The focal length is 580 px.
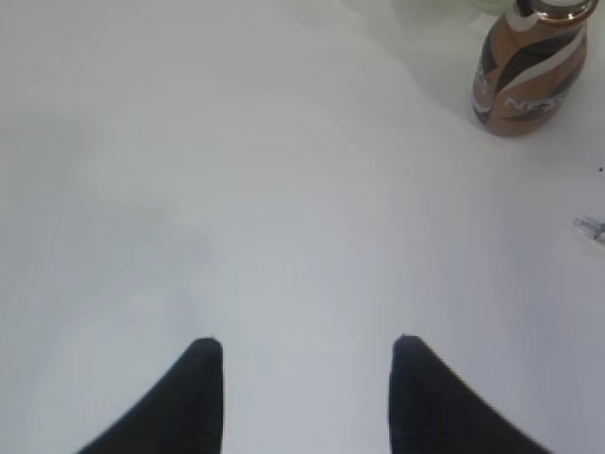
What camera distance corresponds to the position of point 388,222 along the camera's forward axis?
1.354 ft

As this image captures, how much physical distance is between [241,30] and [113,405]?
30.4 cm

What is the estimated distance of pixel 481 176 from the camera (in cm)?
40.7

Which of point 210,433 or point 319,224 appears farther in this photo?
point 319,224

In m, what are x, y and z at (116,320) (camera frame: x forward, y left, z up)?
(0.438, 0.141, -0.070)

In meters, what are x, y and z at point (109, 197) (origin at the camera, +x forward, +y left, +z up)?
(0.458, 0.153, 0.023)

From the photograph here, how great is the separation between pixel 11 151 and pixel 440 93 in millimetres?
350

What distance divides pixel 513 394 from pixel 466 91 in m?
0.21

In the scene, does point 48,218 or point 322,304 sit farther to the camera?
point 48,218

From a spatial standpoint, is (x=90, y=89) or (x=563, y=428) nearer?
(x=563, y=428)

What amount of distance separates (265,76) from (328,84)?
0.05 metres

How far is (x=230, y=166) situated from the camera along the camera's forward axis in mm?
444

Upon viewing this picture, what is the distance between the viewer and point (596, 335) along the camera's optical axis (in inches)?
14.75

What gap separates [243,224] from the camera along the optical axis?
17.04 inches

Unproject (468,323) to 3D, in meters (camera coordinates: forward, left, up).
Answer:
(0.390, -0.111, -0.064)

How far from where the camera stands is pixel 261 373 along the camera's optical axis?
1.343 ft

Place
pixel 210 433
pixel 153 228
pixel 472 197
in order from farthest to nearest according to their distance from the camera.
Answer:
pixel 153 228 > pixel 472 197 > pixel 210 433

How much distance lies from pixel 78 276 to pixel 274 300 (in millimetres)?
158

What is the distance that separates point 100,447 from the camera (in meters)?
0.08

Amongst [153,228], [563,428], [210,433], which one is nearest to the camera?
[210,433]

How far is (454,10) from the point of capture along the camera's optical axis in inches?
17.09

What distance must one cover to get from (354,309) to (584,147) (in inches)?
7.49

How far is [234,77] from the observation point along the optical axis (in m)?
0.46
